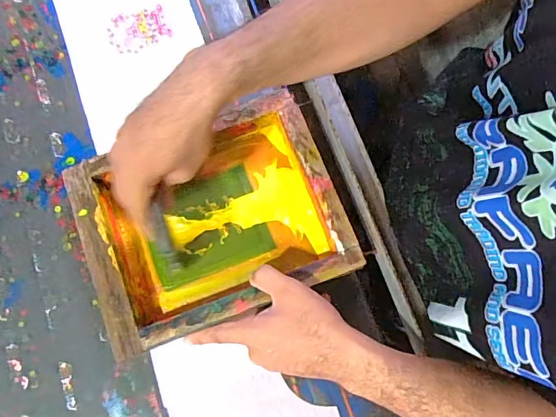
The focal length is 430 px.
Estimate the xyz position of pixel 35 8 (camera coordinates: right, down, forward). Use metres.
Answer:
(-0.311, -0.257, 0.547)

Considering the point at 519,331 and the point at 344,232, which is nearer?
the point at 519,331

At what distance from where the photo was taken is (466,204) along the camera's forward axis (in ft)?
1.025

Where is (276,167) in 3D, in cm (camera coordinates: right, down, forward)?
(-0.2, -4.8, 50.1)

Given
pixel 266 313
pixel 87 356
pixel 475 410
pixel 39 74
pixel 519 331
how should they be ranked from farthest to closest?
1. pixel 39 74
2. pixel 87 356
3. pixel 266 313
4. pixel 475 410
5. pixel 519 331

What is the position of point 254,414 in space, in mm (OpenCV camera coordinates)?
(-24, 214, 441)

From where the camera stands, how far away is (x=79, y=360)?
459 mm

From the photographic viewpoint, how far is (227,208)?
1.615ft

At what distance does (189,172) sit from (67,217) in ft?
0.675

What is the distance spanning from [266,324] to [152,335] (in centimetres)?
11.7

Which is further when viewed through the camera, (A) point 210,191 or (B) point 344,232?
(A) point 210,191

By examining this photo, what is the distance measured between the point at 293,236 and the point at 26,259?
0.303 metres

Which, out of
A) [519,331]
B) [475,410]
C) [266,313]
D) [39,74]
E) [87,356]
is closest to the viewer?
[519,331]

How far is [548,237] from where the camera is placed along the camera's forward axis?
0.258 m

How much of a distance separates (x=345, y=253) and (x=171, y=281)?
194mm

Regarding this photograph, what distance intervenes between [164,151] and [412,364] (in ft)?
0.932

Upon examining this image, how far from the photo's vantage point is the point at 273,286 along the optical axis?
0.407 m

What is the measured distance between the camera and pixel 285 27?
0.349 m

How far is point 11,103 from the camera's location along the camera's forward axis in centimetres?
52.0

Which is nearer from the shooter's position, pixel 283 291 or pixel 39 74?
pixel 283 291

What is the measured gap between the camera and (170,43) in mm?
537

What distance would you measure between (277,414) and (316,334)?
4.58 inches

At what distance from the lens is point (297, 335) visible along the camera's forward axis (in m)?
0.392
